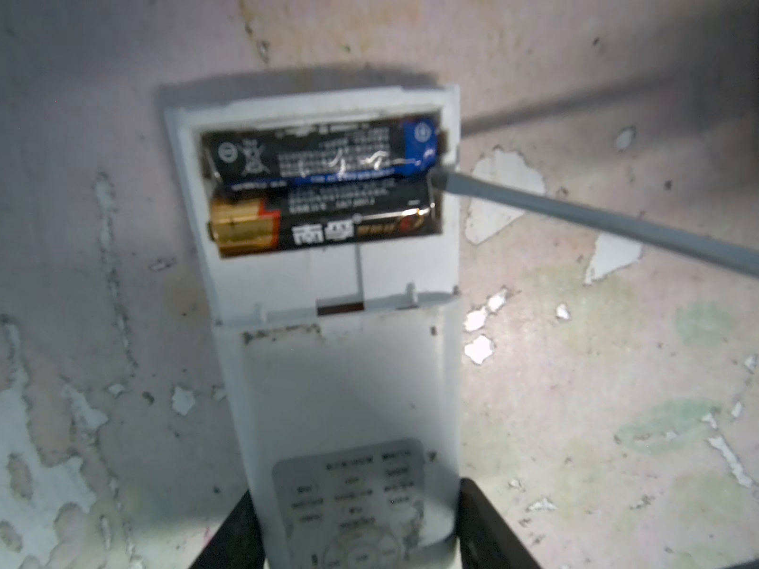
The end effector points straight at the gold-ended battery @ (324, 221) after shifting 0 inches left and 3 inches up.
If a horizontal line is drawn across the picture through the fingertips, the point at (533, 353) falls above it.
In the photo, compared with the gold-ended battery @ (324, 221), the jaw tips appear lower.
